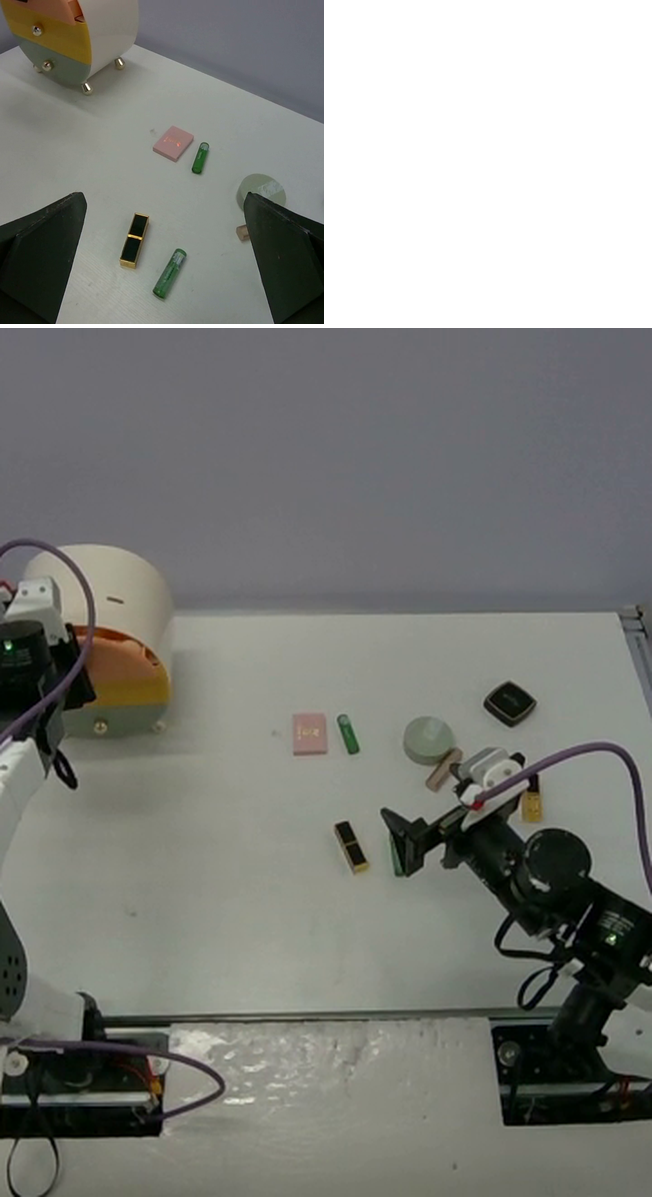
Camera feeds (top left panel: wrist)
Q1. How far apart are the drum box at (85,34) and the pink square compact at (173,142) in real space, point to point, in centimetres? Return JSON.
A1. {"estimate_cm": 24.9}

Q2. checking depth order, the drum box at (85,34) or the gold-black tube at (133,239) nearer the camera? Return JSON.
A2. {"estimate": "gold-black tube"}

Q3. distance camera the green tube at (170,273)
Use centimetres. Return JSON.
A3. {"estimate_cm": 35.5}

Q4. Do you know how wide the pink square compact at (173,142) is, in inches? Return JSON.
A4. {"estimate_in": 2.2}

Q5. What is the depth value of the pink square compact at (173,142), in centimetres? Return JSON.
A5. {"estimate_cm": 51.7}

